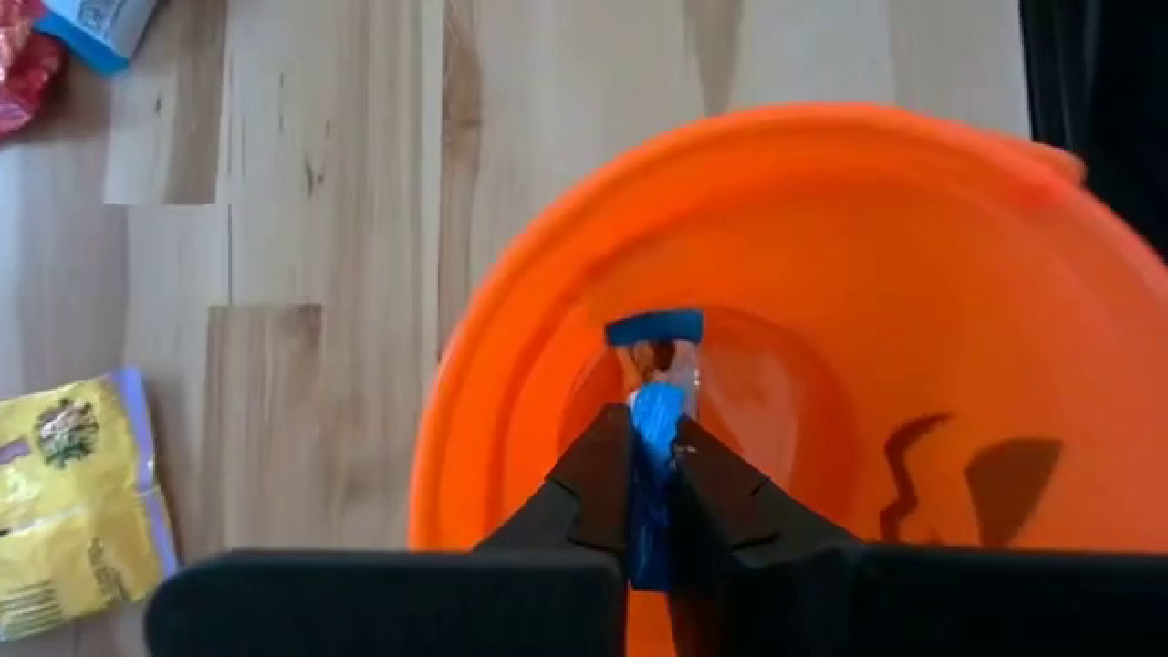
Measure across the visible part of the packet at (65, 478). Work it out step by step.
Actual size ≈ 8.0 cm
Opposite edges: (48, 390), (91, 612)
Size in the image = √((91 - 48)² + (612 - 390)²) = 226 px
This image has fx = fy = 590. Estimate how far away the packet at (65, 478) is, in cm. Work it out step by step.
Distance from the camera = focal length · actual size / size in the image = 590 · 8.0 / 226 = 20.9 cm
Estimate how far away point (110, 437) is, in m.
0.211
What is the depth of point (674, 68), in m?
0.236
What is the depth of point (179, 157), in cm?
23.1
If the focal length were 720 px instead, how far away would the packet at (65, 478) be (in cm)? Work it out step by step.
Distance from the camera = focal length · actual size / size in the image = 720 · 8.0 / 226 = 25.5 cm
